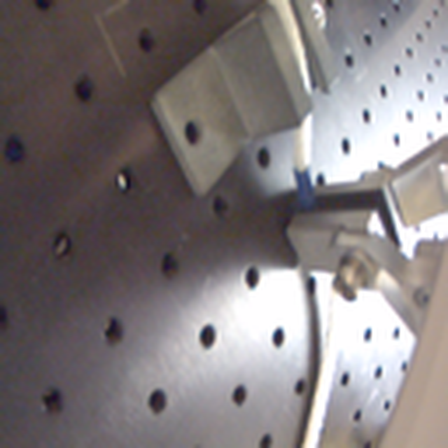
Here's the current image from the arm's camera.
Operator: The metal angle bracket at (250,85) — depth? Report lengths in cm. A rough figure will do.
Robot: 12 cm
